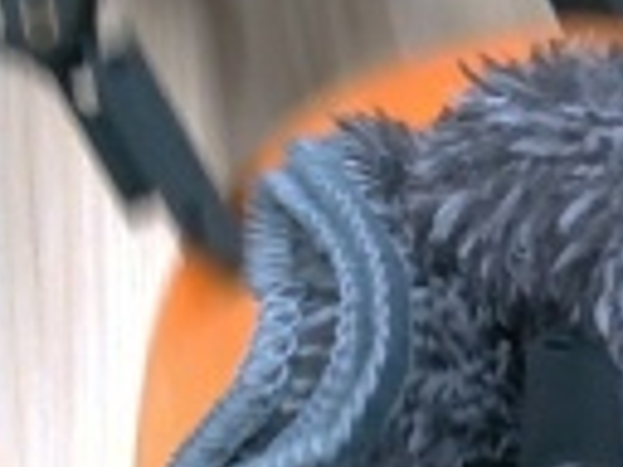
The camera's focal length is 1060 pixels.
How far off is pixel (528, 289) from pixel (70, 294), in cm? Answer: about 17.4 centimeters
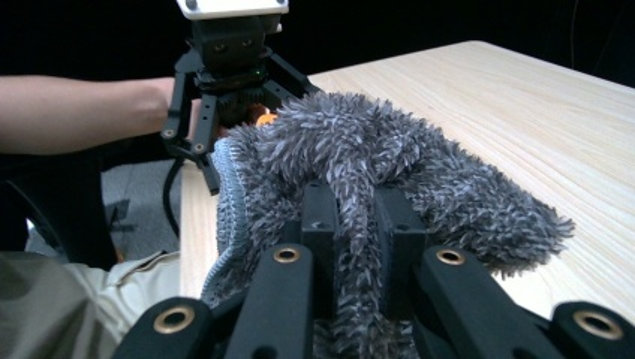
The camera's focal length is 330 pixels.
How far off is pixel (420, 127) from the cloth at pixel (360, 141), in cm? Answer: about 2.7 centimeters
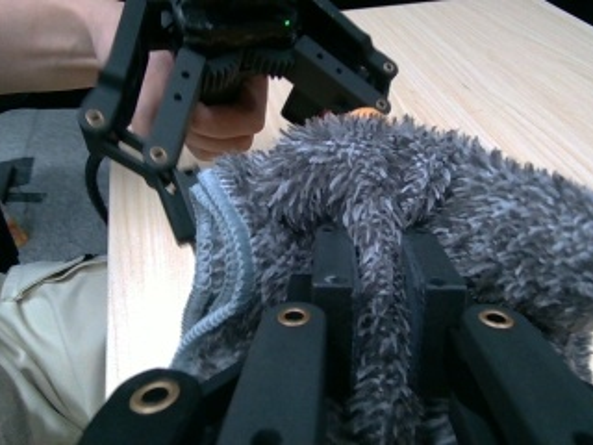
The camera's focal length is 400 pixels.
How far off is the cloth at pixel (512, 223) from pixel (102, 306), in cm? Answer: about 32.4 centimeters
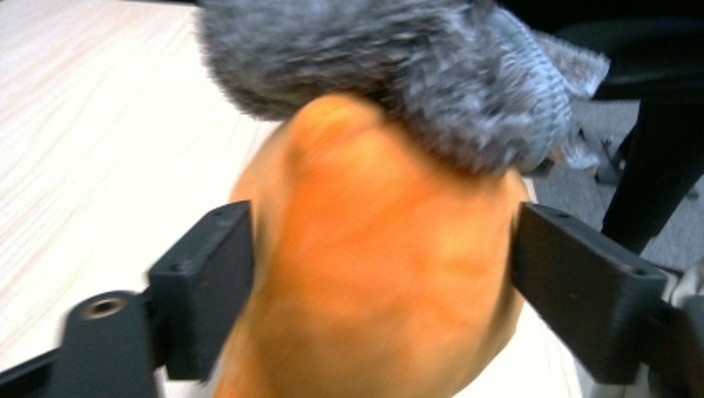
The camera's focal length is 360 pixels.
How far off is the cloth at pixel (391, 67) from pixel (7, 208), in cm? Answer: about 26.1 centimeters
